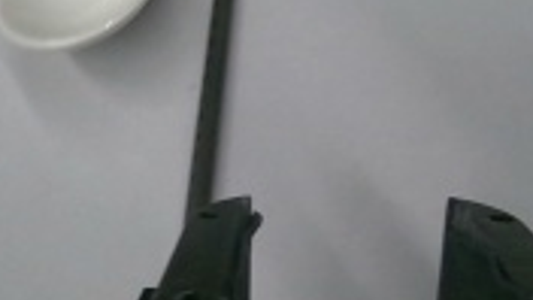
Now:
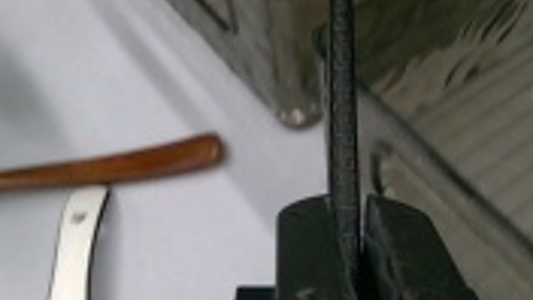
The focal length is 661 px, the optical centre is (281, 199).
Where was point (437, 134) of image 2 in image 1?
out of view
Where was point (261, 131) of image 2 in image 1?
out of view
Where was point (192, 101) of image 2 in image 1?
out of view
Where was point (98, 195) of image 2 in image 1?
out of view
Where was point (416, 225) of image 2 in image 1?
on the gripper
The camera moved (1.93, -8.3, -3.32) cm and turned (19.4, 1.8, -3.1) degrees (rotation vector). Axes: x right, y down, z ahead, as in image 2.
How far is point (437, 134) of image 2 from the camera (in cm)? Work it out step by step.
Match in image 1: out of view, so can't triangulate
Estimated depth ≈ 26.9 cm
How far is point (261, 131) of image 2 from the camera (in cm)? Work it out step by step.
Match in image 1: out of view, so can't triangulate
Estimated depth ≈ 28.0 cm
